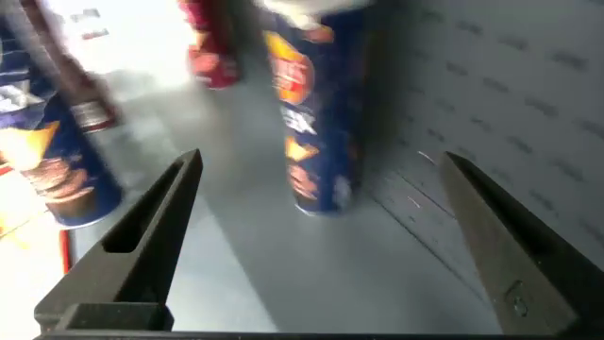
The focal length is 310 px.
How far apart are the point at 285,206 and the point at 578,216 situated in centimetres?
24.4

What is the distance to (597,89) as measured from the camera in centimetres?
14.0

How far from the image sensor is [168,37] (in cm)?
69.1

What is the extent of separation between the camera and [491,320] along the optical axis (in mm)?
250

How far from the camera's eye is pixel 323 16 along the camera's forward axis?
0.186m

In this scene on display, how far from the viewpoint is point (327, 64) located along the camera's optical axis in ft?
0.685

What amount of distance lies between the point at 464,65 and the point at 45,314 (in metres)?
0.219

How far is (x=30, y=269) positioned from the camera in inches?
12.21

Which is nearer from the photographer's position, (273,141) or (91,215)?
(91,215)

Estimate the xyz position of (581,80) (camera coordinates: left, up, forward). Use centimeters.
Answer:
(-13.2, 4.2, 14.3)

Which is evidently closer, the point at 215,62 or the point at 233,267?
the point at 233,267

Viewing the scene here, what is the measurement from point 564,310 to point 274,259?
25.7 cm

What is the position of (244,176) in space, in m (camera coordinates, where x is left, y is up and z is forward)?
(0.069, -0.008, 0.382)

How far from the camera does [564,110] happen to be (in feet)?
0.508

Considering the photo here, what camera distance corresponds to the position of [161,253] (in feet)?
0.285

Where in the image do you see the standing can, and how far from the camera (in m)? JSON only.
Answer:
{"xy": [316, 104], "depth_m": 0.228}

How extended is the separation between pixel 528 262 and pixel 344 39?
0.168 m

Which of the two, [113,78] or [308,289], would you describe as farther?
[113,78]
